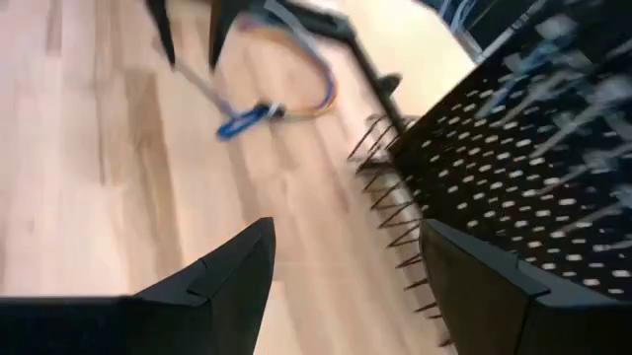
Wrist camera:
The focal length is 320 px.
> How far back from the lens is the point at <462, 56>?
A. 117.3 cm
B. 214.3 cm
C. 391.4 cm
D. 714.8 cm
A
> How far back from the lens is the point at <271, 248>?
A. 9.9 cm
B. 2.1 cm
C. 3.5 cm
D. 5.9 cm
A
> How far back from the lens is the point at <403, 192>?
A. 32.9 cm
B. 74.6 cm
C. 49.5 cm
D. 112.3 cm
C
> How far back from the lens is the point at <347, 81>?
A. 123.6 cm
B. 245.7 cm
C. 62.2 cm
C
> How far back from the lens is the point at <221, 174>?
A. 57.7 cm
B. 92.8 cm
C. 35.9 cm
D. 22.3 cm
C
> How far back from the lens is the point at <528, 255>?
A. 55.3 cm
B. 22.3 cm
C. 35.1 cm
C
